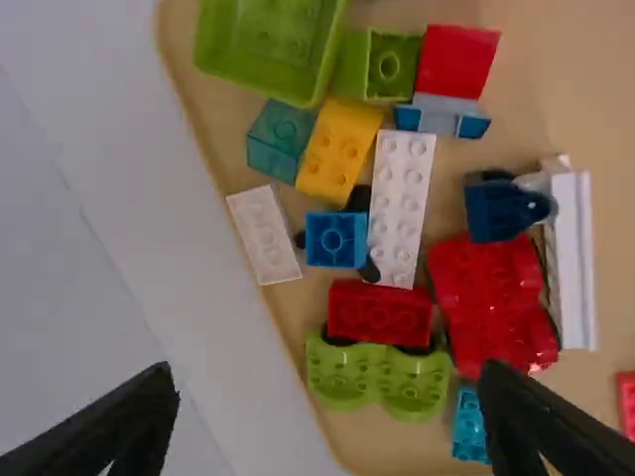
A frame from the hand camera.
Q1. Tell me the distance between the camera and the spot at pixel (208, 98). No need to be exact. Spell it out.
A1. twenty-four centimetres

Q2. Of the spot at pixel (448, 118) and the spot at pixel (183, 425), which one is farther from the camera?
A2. the spot at pixel (183, 425)

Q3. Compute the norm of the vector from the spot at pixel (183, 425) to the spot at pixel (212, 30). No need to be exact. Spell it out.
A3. thirty-two centimetres

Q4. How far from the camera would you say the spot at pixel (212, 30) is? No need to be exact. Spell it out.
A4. nineteen centimetres

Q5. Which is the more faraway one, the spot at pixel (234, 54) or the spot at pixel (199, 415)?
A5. the spot at pixel (199, 415)

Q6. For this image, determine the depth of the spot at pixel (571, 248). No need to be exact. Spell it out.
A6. nineteen centimetres

